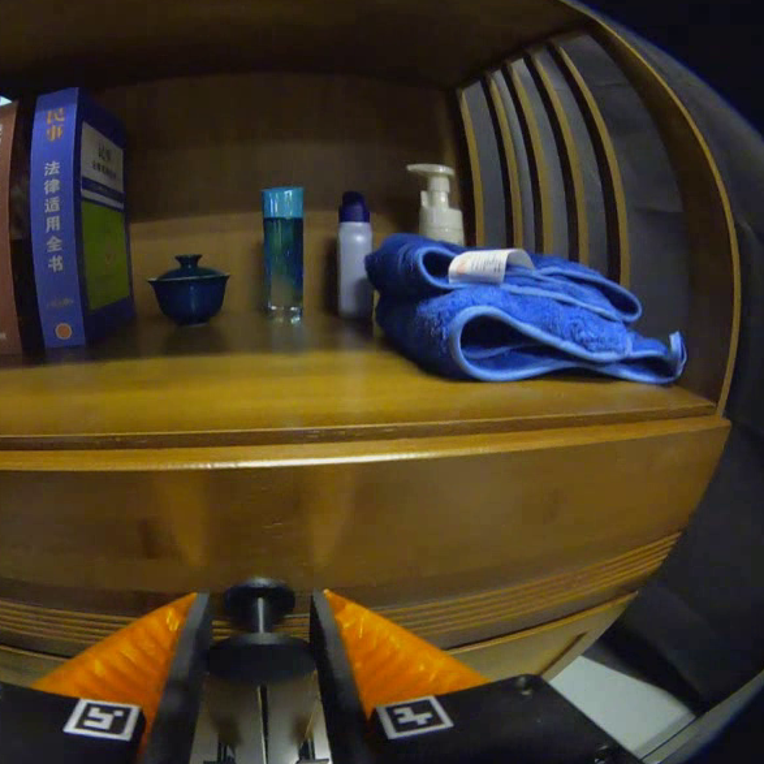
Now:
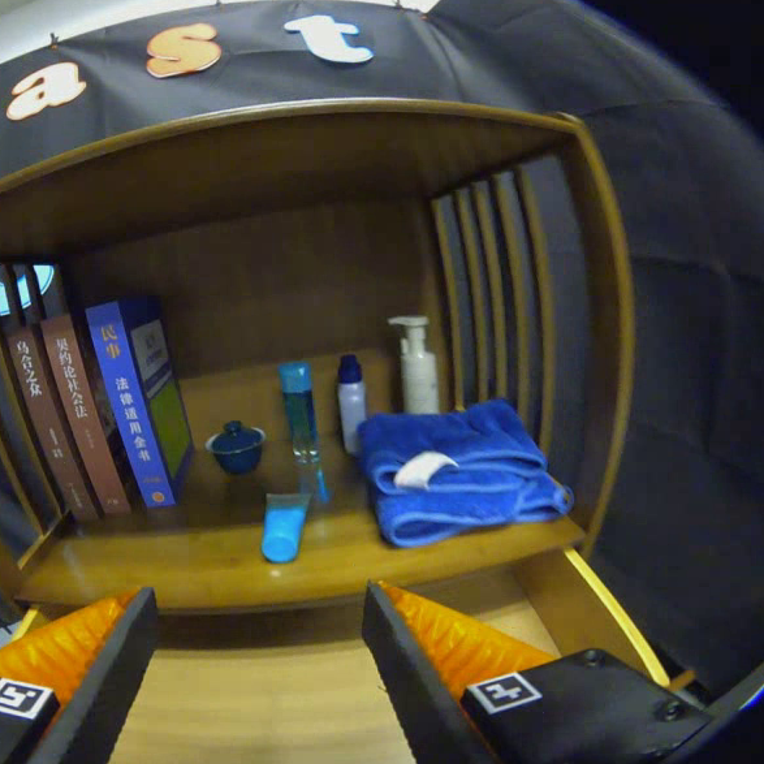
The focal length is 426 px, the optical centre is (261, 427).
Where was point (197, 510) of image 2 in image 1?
[116, 355]
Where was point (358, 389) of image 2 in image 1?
[364, 230]
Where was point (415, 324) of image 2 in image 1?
[440, 173]
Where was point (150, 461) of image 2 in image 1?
[62, 273]
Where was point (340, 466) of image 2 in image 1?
[332, 326]
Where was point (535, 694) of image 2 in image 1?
on the gripper
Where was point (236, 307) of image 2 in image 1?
[218, 149]
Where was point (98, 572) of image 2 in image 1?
out of view
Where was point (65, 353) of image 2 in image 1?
out of view
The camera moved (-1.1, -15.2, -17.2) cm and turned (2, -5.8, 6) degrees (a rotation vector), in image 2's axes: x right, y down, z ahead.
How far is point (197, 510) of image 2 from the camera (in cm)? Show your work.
Same point in image 1: (116, 355)
Lens distortion: too large to triangulate
Estimated depth ≈ 47.4 cm
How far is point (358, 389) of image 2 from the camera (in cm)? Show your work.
Same point in image 1: (364, 230)
Lens distortion: too large to triangulate
Estimated depth ≈ 51.7 cm
